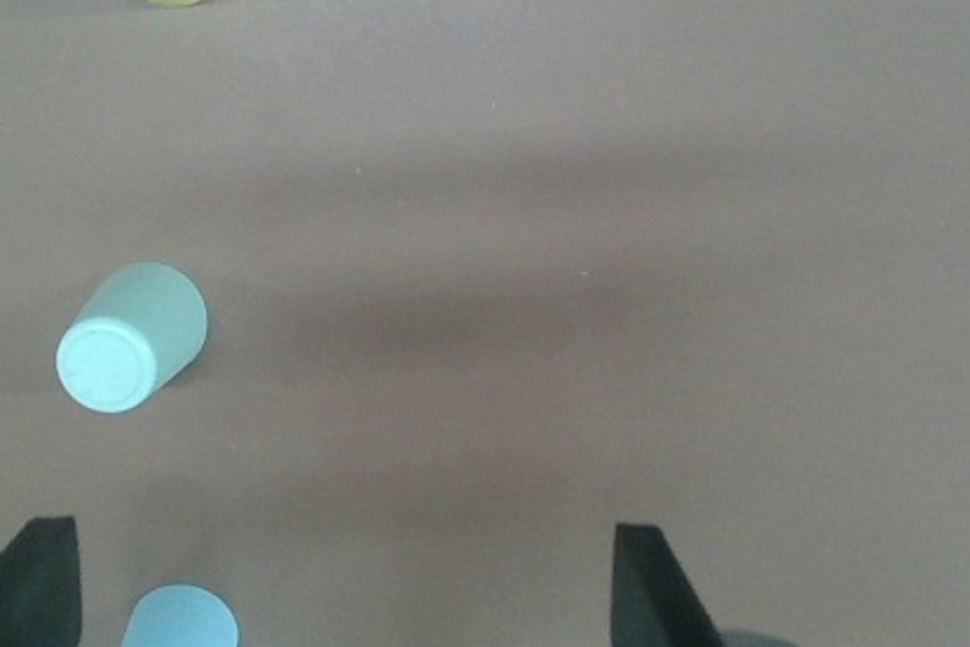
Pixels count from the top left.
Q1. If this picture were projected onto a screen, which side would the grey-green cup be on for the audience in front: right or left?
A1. left

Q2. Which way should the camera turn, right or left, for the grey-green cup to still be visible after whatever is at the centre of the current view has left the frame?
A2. left

